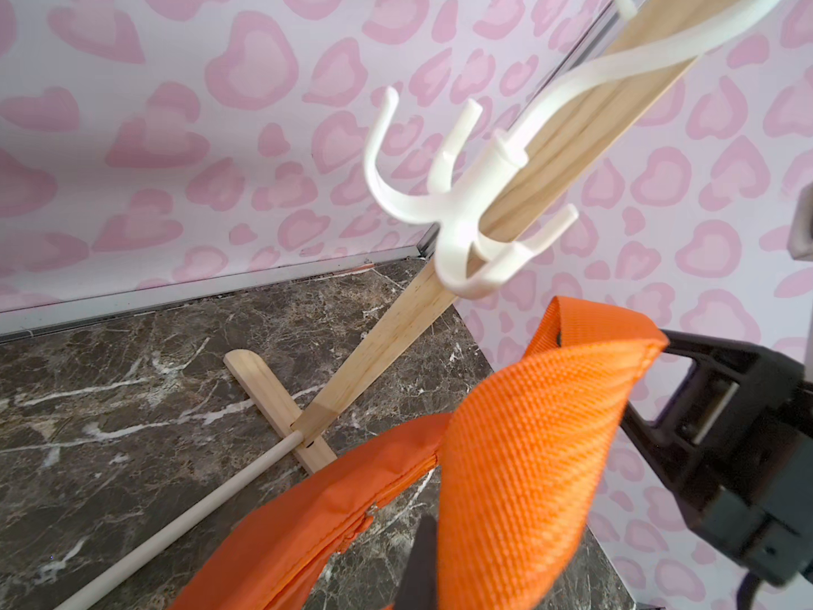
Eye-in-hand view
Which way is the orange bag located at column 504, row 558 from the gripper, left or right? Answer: Hmm, right.
